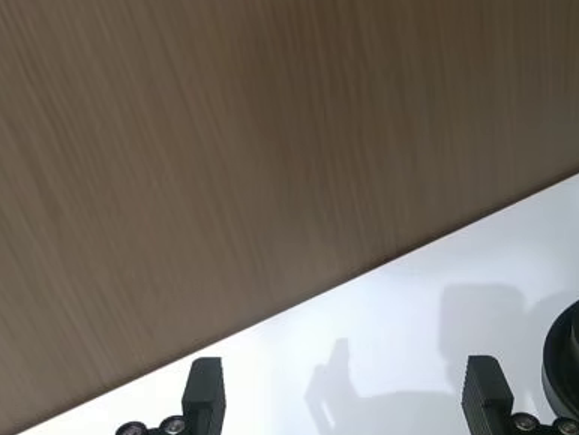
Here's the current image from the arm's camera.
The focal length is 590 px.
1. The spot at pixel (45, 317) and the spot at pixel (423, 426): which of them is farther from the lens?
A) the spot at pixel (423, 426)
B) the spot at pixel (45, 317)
B
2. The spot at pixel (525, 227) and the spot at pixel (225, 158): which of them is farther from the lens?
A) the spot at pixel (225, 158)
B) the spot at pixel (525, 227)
B
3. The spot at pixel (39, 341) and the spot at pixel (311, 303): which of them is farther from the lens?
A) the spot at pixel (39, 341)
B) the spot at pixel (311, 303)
B
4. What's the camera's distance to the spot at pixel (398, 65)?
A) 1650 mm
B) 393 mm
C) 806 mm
B
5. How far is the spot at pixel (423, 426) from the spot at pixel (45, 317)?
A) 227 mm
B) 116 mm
A
